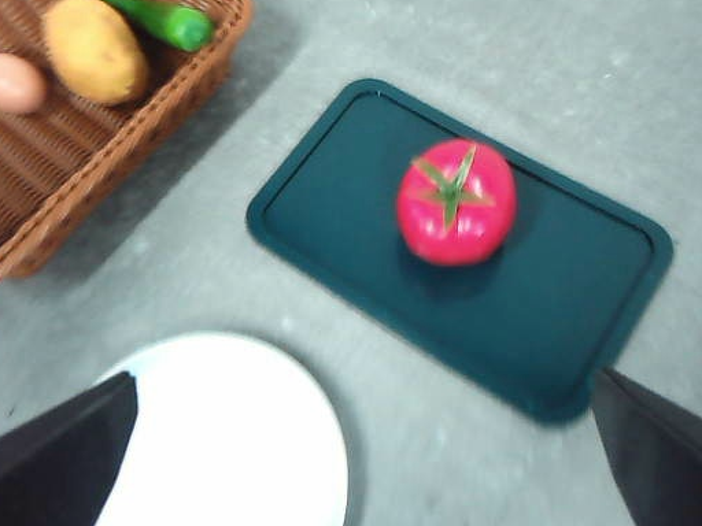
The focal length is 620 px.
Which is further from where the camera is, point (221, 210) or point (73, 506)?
point (221, 210)

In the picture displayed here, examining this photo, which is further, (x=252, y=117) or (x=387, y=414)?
(x=252, y=117)

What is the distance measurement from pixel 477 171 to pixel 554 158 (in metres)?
0.11

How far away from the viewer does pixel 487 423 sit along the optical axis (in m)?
0.39

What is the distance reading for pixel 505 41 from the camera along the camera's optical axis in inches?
19.19

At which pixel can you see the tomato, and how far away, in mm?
[455,202], 369 mm

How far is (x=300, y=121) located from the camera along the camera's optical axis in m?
0.48

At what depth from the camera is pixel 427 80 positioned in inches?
18.90

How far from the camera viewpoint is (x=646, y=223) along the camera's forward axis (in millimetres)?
417

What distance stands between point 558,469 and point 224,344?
22.1cm

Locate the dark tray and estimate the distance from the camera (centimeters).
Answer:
[560,311], 40.4 centimeters

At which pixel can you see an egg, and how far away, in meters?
(8, 82), 0.446 meters

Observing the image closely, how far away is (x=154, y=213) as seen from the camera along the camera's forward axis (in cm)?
45.9

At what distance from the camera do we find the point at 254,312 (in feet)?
1.40

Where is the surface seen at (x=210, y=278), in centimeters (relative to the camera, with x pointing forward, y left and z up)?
(43.7, 9.9, -1.1)

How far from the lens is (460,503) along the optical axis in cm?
37.3

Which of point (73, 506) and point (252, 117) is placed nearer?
point (73, 506)

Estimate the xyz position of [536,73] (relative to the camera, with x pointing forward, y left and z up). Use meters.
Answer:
(0.474, -0.145, 0.148)

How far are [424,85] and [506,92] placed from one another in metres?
0.06

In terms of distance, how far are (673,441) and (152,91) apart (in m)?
0.46
